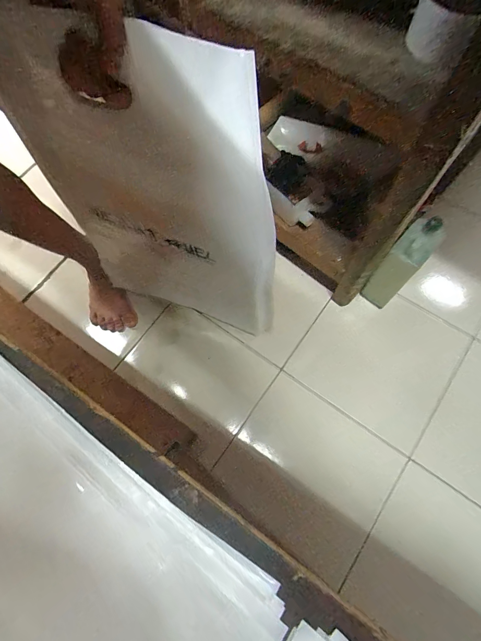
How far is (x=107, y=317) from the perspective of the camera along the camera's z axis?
29.16 inches

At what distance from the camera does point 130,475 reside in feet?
0.69

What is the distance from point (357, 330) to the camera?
2.588 ft

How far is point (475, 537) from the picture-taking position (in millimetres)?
617

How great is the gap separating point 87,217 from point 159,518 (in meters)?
0.48

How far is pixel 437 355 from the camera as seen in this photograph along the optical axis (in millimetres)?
634

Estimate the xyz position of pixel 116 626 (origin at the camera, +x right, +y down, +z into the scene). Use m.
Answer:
(-0.067, 0.165, 0.175)

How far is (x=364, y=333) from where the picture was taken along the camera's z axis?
775mm

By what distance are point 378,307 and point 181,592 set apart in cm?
65.0

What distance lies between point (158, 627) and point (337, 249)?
22.95 inches

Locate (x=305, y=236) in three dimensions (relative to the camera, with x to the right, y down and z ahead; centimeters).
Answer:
(12.8, -16.4, 63.3)

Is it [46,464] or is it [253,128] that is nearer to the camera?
[46,464]

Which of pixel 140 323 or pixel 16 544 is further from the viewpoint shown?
pixel 140 323

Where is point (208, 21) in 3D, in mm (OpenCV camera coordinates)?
(-43, -401, 435)

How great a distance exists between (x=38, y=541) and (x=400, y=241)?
24.33 inches

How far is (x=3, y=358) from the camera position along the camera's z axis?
0.24 meters

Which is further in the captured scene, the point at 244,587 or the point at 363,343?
the point at 363,343

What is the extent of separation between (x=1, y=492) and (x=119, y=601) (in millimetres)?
97

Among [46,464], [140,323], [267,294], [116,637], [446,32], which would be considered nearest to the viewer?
[116,637]

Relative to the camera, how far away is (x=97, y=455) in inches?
8.29

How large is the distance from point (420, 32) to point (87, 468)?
0.51 metres

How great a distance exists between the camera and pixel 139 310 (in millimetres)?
758

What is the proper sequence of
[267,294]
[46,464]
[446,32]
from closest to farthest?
[46,464] < [446,32] < [267,294]
